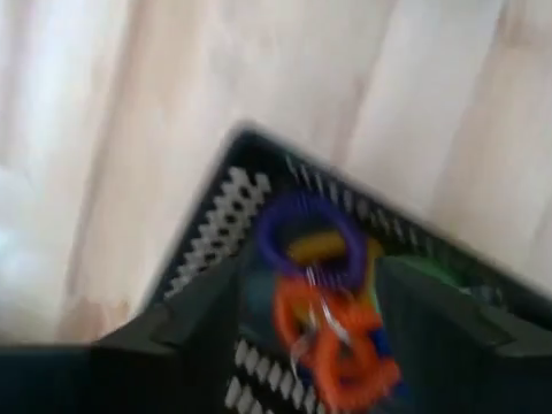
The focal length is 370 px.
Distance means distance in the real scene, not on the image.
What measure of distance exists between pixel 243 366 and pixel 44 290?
0.145 meters

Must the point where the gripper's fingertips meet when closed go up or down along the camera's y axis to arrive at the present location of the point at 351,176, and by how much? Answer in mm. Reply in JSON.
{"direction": "up", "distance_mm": 35}

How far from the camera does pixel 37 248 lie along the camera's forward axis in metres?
0.238

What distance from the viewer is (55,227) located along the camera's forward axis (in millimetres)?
233

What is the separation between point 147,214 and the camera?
0.217m

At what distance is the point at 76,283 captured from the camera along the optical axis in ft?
0.765

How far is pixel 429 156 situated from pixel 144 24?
169 mm

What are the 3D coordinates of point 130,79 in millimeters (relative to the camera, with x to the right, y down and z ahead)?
(-83, -72, 212)

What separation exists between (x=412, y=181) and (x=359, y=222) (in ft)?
0.123

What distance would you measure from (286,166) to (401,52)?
0.081 meters

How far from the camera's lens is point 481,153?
0.173m

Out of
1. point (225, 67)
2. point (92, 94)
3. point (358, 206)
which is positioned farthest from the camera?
point (92, 94)

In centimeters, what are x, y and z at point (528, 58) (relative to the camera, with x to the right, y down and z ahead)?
(11.3, -6.7, 16.5)

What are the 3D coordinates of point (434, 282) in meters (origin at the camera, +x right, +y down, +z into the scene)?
(0.036, 0.017, 0.084)

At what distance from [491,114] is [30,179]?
0.867 ft

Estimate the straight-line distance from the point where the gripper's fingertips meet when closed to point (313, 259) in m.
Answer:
0.068

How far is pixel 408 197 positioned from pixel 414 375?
116mm

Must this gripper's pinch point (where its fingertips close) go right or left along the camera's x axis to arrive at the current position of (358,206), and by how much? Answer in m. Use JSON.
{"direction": "right", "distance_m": 0.023}

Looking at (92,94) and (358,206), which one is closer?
(358,206)

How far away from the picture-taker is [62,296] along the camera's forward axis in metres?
0.237

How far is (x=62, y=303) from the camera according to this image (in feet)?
0.778

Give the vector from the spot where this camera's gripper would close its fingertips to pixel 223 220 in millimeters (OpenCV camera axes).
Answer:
(-34, -14, 58)

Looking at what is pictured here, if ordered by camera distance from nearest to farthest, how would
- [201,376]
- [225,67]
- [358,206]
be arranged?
1. [201,376]
2. [358,206]
3. [225,67]

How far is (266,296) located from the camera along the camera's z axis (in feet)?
0.639

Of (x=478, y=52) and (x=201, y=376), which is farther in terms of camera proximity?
(x=478, y=52)

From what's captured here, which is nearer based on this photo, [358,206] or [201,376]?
[201,376]

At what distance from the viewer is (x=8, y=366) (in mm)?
34
